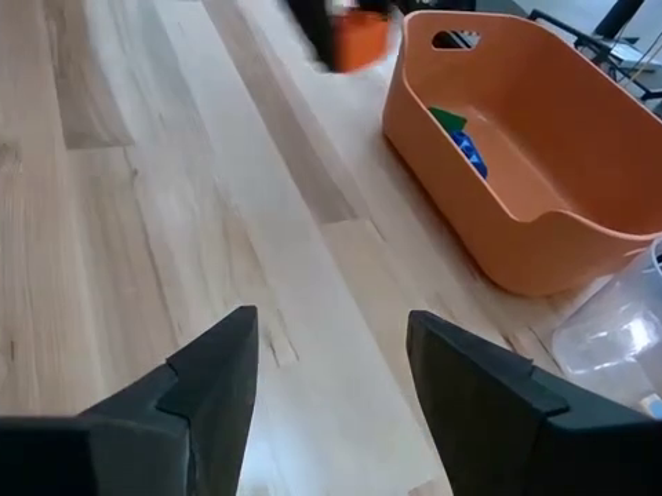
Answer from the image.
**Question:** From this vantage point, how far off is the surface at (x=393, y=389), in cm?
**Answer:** Estimated at 22.4 cm.

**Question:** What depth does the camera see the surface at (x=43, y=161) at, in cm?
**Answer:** Roughly 24.2 cm from the viewpoint.

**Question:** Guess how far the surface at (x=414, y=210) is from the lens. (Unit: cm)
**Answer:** Maybe 31.1 cm.

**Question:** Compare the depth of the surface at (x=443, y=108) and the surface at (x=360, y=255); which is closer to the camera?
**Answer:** The surface at (x=360, y=255) sits closer.

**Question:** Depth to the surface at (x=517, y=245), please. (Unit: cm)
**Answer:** The camera is 25.9 cm from the surface at (x=517, y=245).

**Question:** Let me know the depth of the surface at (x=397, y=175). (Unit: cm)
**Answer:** Close to 32.8 cm.

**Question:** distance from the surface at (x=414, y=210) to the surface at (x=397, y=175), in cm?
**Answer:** They're about 3.2 cm apart.

